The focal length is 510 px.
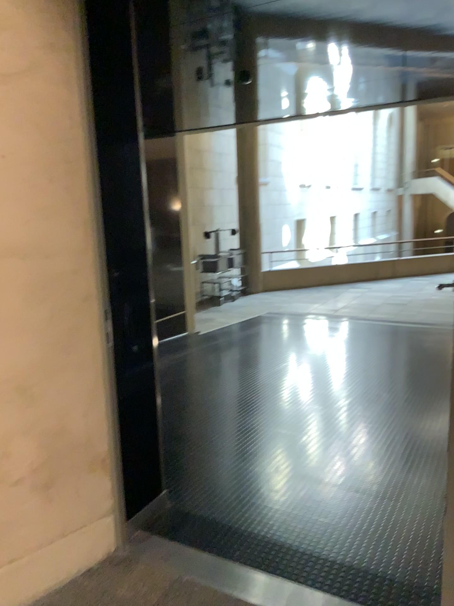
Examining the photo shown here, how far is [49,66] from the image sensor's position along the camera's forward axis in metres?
1.86

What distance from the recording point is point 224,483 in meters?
2.84

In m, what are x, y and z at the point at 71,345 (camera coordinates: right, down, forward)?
(-0.63, 0.20, 2.04)

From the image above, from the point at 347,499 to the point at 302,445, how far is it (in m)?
0.68

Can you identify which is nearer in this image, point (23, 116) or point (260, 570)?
point (23, 116)

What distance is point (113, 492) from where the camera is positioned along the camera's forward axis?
2.28m

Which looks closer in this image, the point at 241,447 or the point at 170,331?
the point at 170,331

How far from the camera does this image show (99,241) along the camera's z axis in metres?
2.10

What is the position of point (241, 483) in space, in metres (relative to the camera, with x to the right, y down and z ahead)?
(0.08, 1.04, 2.83)

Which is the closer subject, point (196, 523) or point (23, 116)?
point (23, 116)

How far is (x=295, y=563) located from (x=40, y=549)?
106cm

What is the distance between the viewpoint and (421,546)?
89.3 inches

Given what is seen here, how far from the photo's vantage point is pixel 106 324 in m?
2.15

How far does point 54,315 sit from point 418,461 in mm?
2321

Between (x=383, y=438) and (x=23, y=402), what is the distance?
2380 millimetres

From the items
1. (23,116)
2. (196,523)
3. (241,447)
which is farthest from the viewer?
(241,447)

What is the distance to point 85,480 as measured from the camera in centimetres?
216

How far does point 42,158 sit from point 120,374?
0.96m

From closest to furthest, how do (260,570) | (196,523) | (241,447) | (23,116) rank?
(23,116), (260,570), (196,523), (241,447)

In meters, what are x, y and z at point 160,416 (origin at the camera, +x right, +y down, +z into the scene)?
(-0.34, 0.62, 2.60)

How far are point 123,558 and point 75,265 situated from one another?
1.29m

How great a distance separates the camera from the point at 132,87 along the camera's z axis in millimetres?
2170

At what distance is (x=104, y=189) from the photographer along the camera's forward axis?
2125 mm
